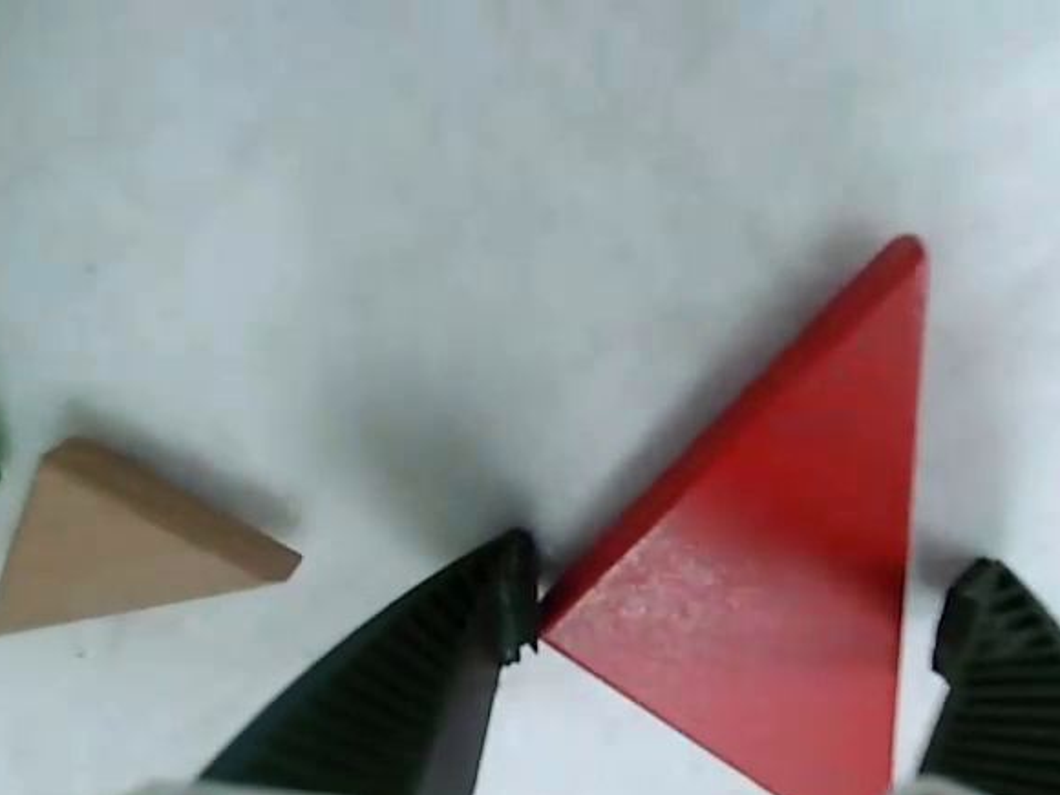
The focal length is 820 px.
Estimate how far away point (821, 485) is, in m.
0.119
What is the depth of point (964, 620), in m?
0.112
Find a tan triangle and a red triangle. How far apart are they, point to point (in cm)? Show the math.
Tan triangle: pixel (127, 541), depth ≈ 12.4 cm
Red triangle: pixel (784, 614), depth ≈ 12.8 cm
Offset across the image ≈ 10.0 cm
Depth offset = 12.8 - 12.4 = 0.4 cm
Total distance = √(offset across the image² + depth offset²) = √(10.0² + 0.4²) = 10.0 cm
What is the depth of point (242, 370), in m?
0.119
